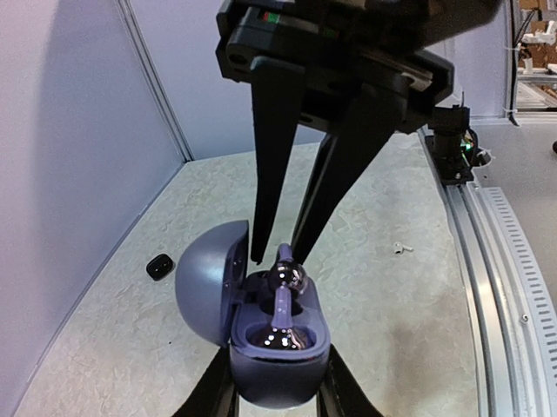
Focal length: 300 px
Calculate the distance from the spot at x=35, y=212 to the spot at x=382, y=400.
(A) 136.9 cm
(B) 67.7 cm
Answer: (B)
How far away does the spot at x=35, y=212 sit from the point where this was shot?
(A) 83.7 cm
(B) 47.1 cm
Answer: (B)
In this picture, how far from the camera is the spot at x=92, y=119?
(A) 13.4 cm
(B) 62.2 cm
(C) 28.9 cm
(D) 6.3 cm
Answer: (B)
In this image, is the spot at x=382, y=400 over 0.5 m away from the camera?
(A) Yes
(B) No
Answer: (B)
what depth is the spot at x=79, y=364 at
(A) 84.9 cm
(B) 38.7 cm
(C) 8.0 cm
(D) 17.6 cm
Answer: (B)
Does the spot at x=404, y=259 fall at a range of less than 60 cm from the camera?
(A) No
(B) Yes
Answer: (B)
